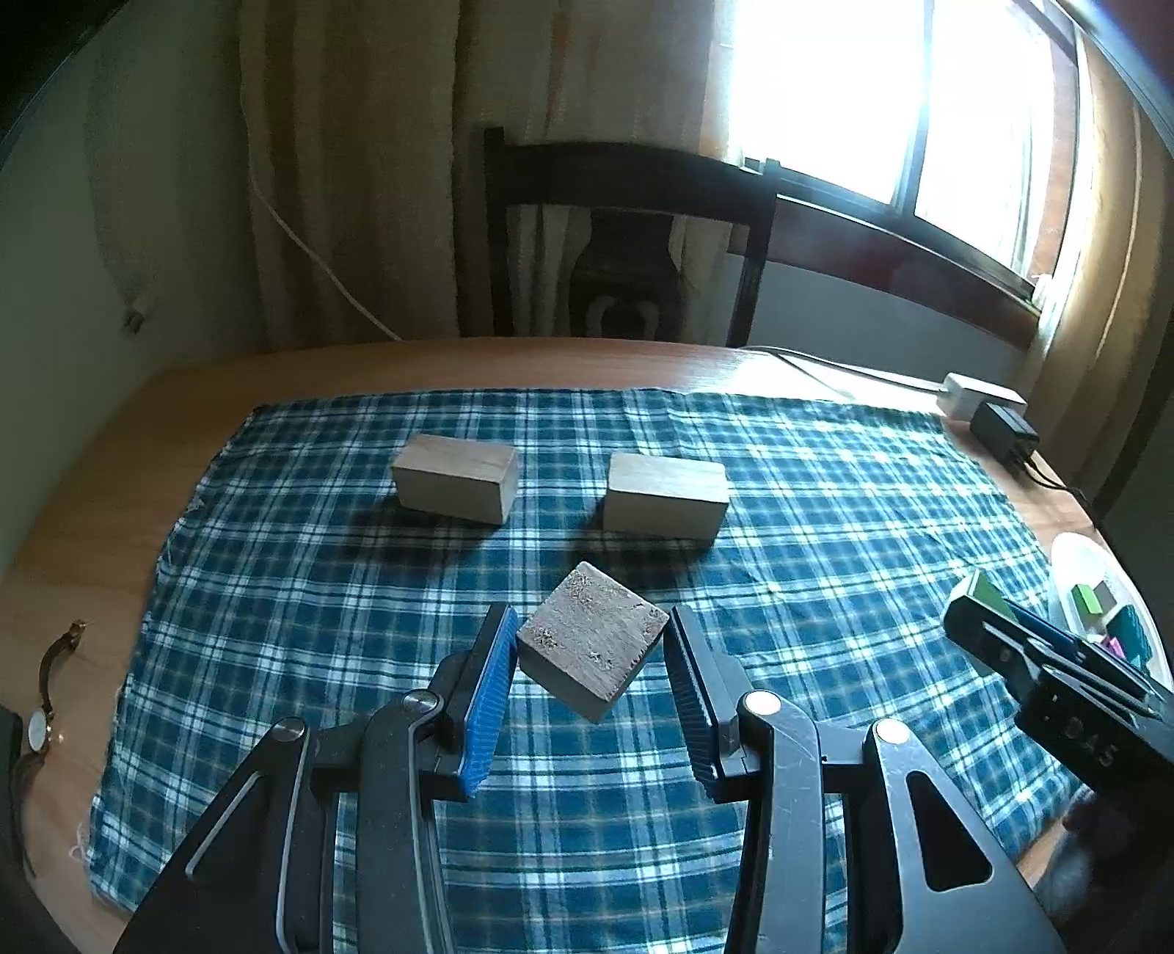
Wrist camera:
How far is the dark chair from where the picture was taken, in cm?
54.7 cm

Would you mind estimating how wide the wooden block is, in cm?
3.1 cm

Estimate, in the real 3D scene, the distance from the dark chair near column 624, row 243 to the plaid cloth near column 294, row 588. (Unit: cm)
56.8 cm

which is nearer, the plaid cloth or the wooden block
The wooden block

